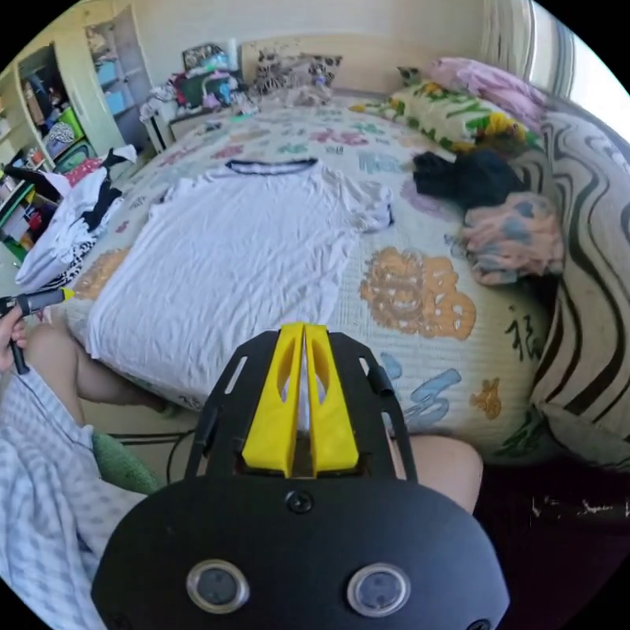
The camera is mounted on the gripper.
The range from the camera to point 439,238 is 15.0 inches.
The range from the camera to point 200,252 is 14.3 inches.
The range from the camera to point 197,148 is 27.8 inches.
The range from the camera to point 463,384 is 9.7 inches.
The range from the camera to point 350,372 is 3.4 inches.
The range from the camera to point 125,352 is 11.5 inches.
